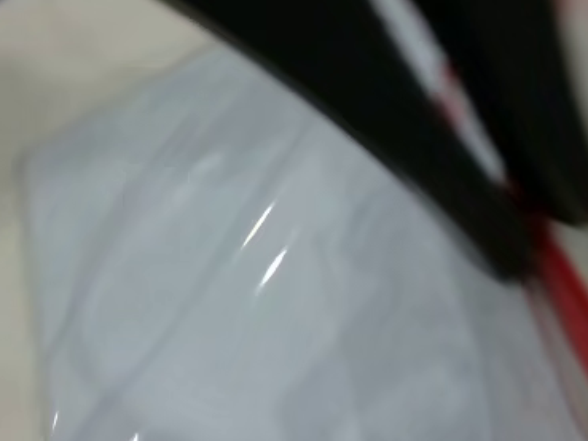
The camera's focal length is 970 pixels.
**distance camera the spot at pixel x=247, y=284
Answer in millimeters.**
312 millimeters

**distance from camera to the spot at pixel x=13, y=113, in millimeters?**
411 millimeters

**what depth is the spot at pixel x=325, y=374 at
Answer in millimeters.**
282 millimeters

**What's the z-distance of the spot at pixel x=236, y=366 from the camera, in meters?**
0.297 meters

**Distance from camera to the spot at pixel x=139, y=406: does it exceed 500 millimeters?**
No

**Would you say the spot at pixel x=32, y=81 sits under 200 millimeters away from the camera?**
No

